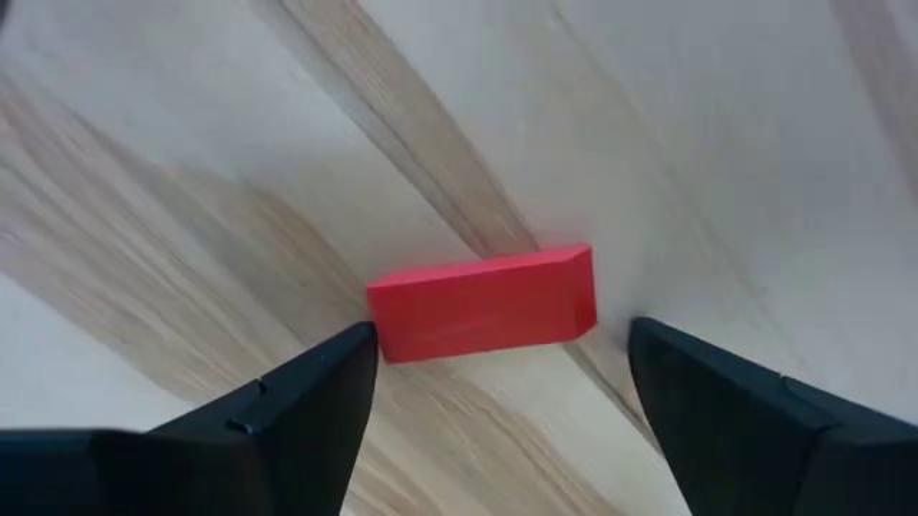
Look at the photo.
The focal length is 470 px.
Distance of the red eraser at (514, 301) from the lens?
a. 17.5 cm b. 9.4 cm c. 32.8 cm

b

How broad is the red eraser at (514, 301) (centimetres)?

1.8 cm.

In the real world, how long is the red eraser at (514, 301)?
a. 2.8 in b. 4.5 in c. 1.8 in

c

